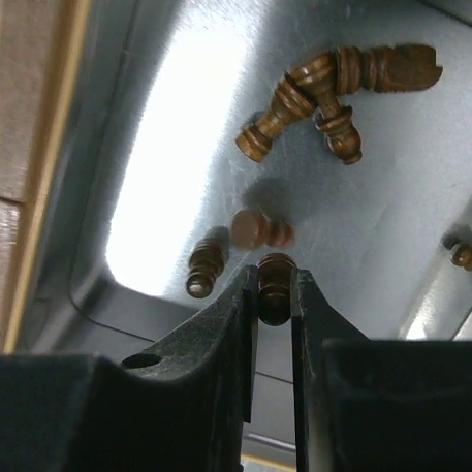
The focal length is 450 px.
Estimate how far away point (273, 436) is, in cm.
25.0
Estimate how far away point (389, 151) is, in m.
0.187
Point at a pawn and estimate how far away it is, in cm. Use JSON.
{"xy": [313, 76], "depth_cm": 15.8}
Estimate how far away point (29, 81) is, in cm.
14.9
